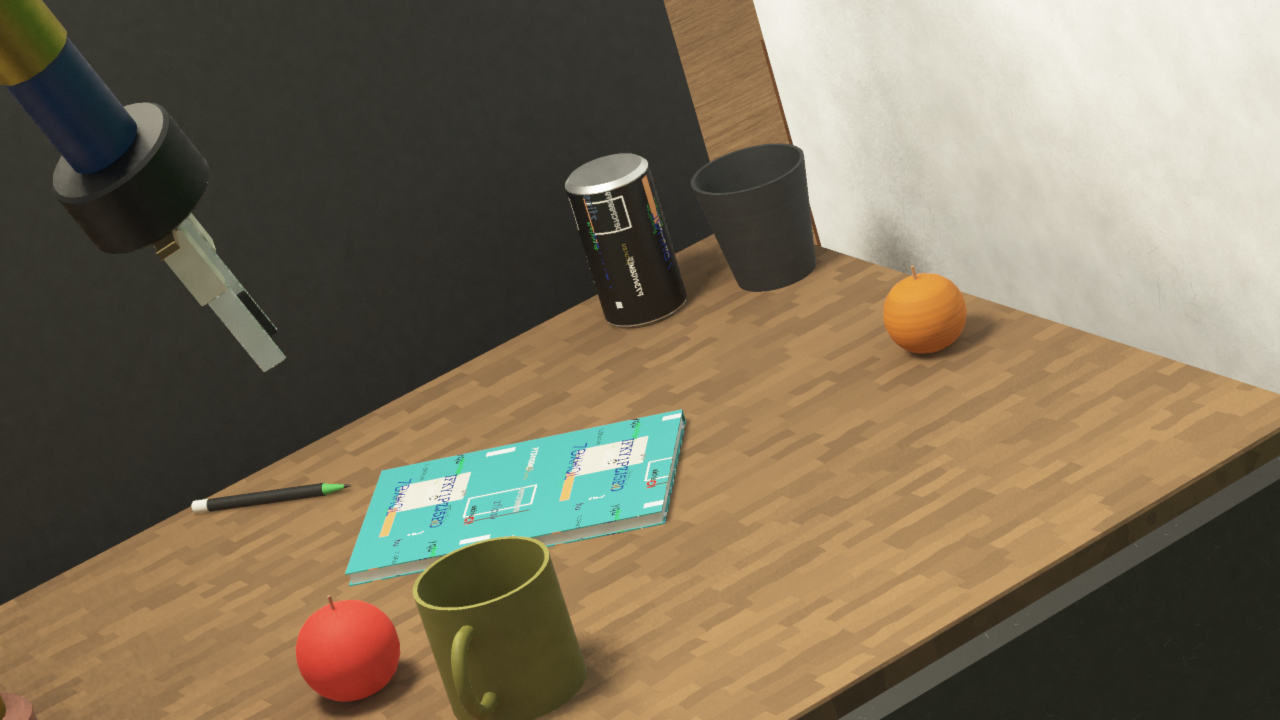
(1) Does the gap between the lens and the spot at pixel [914, 350] exceed 500 centimeters? Write 1 for yes and 0 for no.
Solution: 0
(2) depth from camera for the can at [626, 240]
Reply in plain English.
Solution: Looking through the camera, the can at [626, 240] is about 282 centimeters away.
(3) what depth is the mug at [500, 630] at
Reply in plain English.
Solution: The z-distance from the camera to the mug at [500, 630] is 232 centimeters.
(4) I'd like the distance from the camera to the cup at [760, 214]. Reply in plain English.
Solution: As far as I can tell, the cup at [760, 214] is 282 centimeters from the camera.
